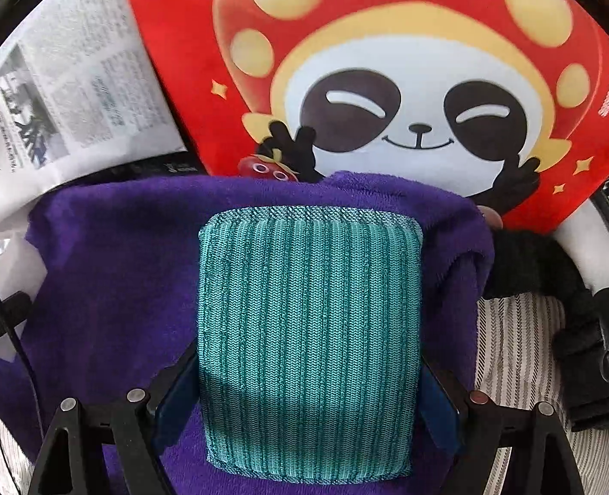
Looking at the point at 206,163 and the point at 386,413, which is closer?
the point at 386,413

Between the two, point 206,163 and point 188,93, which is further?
point 206,163

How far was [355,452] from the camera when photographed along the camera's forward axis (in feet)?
0.240

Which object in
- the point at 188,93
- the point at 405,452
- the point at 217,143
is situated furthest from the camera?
the point at 217,143

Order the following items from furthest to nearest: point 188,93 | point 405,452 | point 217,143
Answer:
1. point 217,143
2. point 188,93
3. point 405,452

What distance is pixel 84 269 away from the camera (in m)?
0.147

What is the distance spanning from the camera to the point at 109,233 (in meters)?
0.151

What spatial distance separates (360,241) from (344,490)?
111mm

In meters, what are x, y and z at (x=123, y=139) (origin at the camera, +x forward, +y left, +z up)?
(0.118, 0.105, 0.065)

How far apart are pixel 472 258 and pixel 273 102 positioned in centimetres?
10.5

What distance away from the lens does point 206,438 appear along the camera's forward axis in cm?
7.7

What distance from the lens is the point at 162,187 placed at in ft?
0.425

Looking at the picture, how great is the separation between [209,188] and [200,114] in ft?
0.126

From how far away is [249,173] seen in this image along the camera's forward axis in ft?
0.442

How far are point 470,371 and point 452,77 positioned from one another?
10.9 cm

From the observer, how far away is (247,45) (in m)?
0.074

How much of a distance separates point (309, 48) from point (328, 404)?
122 millimetres

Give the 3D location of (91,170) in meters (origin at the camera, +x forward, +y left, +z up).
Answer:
(0.135, 0.149, 0.058)

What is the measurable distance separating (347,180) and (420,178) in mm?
33

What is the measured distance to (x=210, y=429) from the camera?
7.8 cm

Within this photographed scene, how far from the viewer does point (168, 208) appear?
13.5 centimetres

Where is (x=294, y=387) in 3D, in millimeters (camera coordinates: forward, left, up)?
(80, 3, -47)

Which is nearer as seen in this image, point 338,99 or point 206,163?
point 338,99
